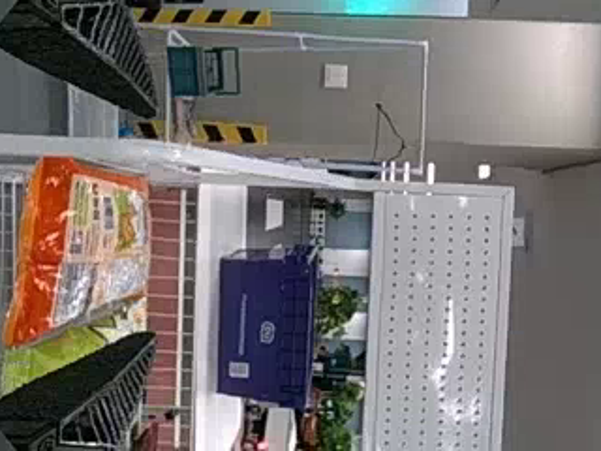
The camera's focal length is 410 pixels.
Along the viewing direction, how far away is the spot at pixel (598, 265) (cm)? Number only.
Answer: 218
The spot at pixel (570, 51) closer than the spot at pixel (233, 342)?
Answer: No
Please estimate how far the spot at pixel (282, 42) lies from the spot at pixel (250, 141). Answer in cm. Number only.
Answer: 57
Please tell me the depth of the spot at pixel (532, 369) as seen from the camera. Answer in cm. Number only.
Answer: 287
